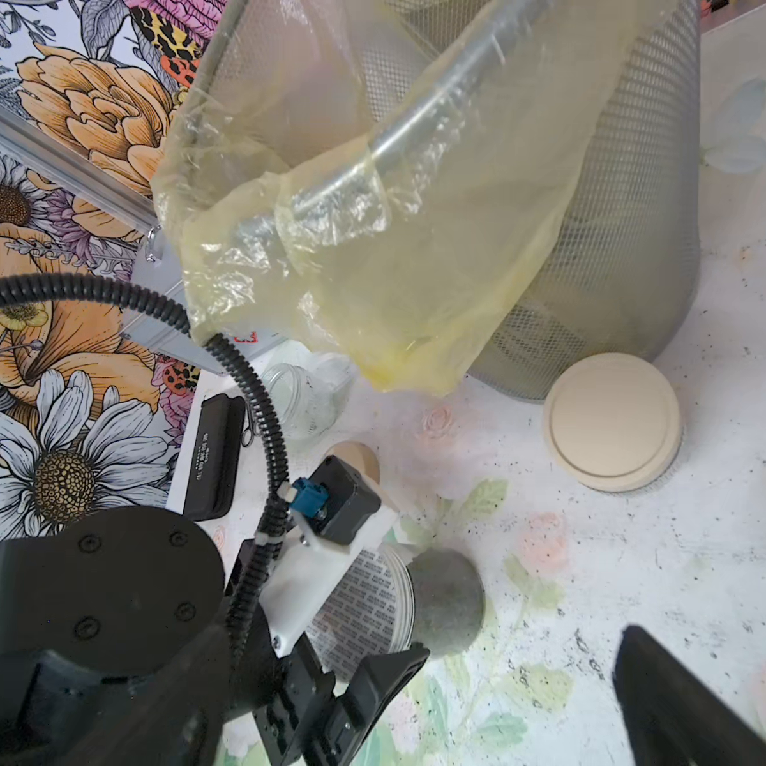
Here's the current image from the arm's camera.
**What about the tan lid at (613,424), within 36 cm of the jaw tips? Answer in JSON.**
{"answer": true}

